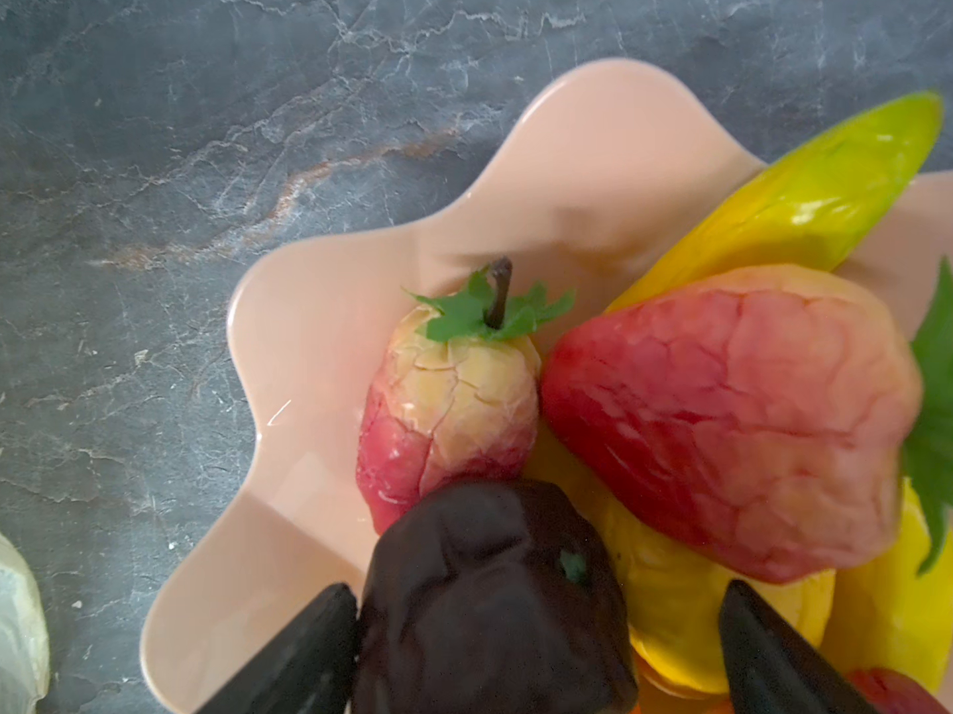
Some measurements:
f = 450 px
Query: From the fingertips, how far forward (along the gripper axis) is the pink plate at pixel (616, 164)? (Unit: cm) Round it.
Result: 7 centimetres
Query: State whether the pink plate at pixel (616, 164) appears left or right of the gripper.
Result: right
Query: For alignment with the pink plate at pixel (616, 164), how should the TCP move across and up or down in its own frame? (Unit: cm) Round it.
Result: right by 2 centimetres / up by 8 centimetres
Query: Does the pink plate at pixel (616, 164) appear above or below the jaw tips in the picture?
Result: above
